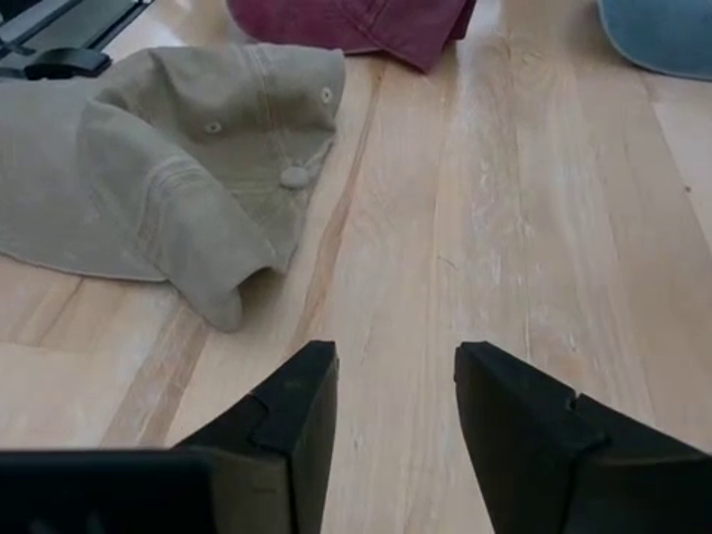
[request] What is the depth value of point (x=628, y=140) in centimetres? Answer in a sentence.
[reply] It's 31 cm away.
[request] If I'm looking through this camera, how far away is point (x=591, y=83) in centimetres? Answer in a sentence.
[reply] That's 35 cm.
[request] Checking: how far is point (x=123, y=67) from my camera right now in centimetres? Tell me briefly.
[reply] Roughly 24 cm.
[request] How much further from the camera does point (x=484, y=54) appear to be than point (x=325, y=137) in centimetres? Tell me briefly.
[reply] Something like 8 cm.
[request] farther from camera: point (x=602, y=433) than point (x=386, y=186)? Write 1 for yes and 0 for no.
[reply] 0
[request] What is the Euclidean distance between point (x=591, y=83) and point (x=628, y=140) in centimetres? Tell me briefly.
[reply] approx 7 cm
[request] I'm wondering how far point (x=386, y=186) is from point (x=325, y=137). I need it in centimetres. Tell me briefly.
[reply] Best guess: 5 cm.
